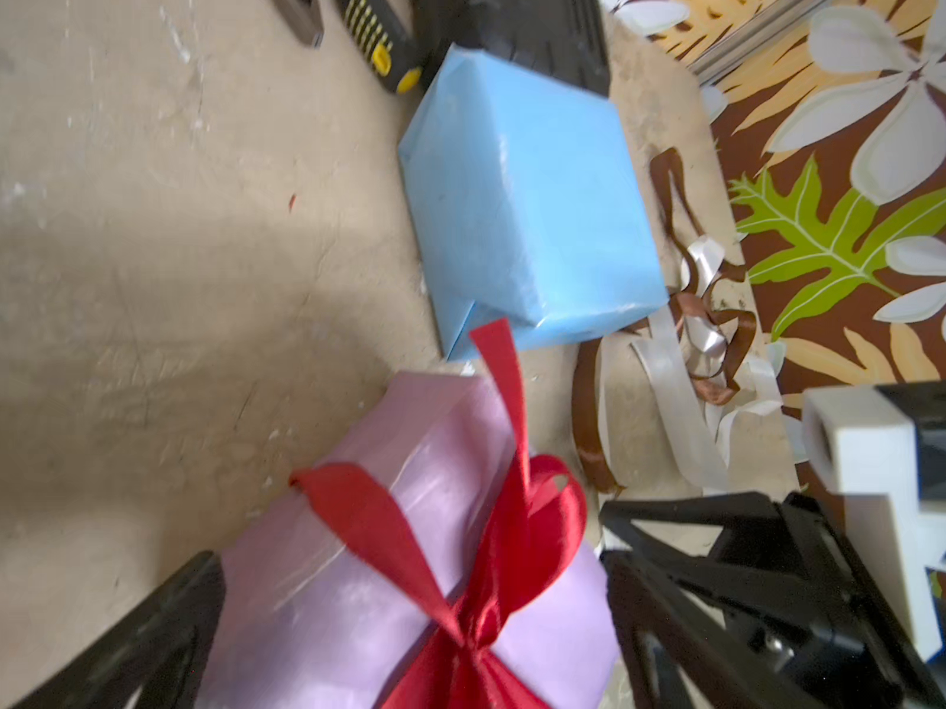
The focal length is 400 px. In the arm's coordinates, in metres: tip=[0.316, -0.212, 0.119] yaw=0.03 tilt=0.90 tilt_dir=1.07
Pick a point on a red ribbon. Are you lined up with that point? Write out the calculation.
Red ribbon: pixel (474, 668)
Going straight down, the gripper lands at: (373, 556)
Error right in the picture ≈ 0.032 m
Error up in the picture ≈ -0.032 m
Picture right, in the arm's axes = (cos(yaw), sin(yaw)) = (cos(0.03), sin(0.03)) = (1.000, 0.030)
Picture up, in the arm's axes = (-sin(yaw), cos(yaw)) = (-0.030, 1.000)
Move = error right · picture right + error up · picture up = 0.032 · (1.000, 0.030) + (-0.032) · (-0.030, 1.000) = (0.033, -0.031) m
New position = tip + move = (0.316, -0.212) + (0.033, -0.031) = (0.349, -0.243) m
Length of the move = √(0.033² + (-0.031)²) = 0.045 m
Lined up (within 0.02 m)? 0.045 ≥ 0.02, so no
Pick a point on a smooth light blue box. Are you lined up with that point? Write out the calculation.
Smooth light blue box: pixel (517, 171)
Going straight down, the gripper lands at: (373, 556)
Error right in the picture ≈ 0.070 m
Error up in the picture ≈ 0.153 m
Picture right, in the arm's axes = (cos(yaw), sin(yaw)) = (cos(0.03), sin(0.03)) = (1.000, 0.030)
Picture up, in the arm's axes = (-sin(yaw), cos(yaw)) = (-0.030, 1.000)
Move = error right · picture right + error up · picture up = 0.070 · (1.000, 0.030) + 0.153 · (-0.030, 1.000) = (0.065, 0.155) m
New position = tip + move = (0.316, -0.212) + (0.065, 0.155) = (0.381, -0.057) m
Length of the move = √(0.065² + 0.155²) = 0.168 m
Lined up (within 0.02 m)? 0.168 ≥ 0.02, so no
